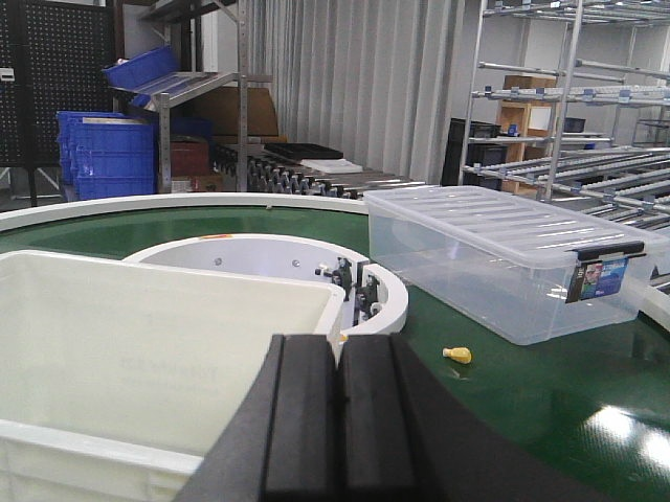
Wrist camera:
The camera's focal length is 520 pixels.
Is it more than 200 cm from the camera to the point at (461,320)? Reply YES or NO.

NO

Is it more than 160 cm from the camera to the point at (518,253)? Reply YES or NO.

NO

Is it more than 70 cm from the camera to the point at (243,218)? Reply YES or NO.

YES

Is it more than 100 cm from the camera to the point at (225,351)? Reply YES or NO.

NO

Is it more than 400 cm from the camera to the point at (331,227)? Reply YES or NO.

NO

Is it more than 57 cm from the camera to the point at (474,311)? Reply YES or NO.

YES

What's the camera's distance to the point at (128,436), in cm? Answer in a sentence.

The point at (128,436) appears at a camera distance of 60.7 cm.

